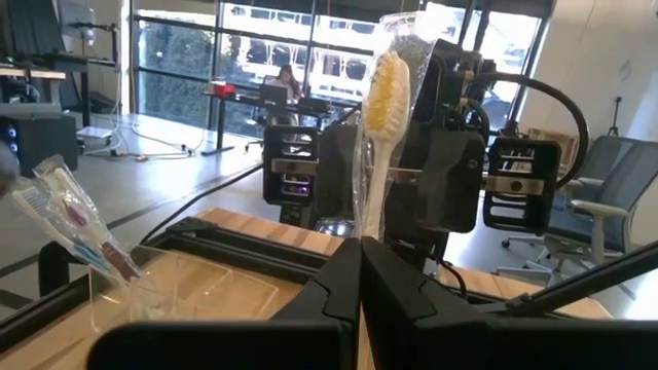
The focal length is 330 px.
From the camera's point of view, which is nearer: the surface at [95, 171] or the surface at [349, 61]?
the surface at [95, 171]
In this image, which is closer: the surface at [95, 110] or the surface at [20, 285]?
the surface at [20, 285]
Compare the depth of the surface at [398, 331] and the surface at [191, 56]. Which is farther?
the surface at [191, 56]
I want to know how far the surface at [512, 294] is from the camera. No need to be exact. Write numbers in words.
fifty-six centimetres
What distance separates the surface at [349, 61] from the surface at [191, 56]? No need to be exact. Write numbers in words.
two hundred eight centimetres
